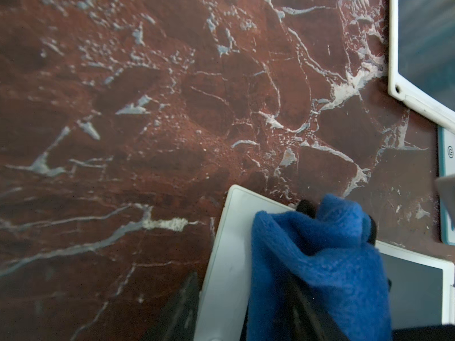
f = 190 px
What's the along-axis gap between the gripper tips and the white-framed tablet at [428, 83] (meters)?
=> 0.149 meters.
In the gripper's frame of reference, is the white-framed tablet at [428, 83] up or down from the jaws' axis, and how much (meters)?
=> 0.074 meters up.
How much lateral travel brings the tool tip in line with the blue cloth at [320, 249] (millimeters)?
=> 37 millimeters to the right.
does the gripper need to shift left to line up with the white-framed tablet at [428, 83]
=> Nope.
